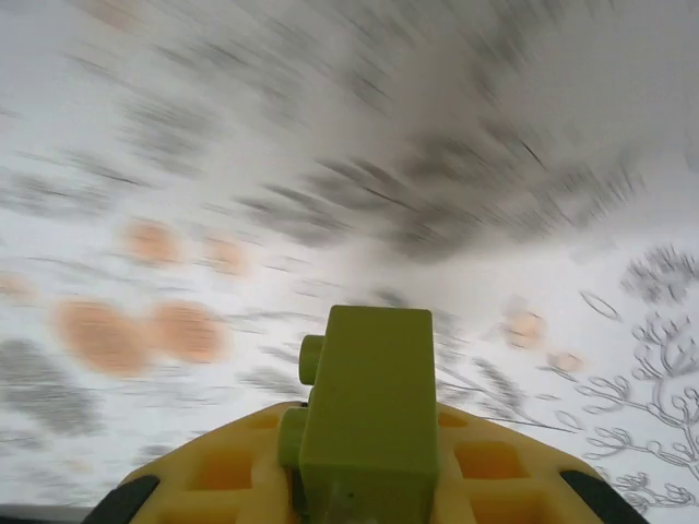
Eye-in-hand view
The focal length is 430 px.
is the point at (533, 254) further away than 0.22 metres from cam
Answer yes or no. -> no
is the point at (39, 298) further away than 0.1 metres from cam
Answer yes or no. -> yes
is the point at (317, 445) further away than 0.1 metres from cam
Answer yes or no. -> no
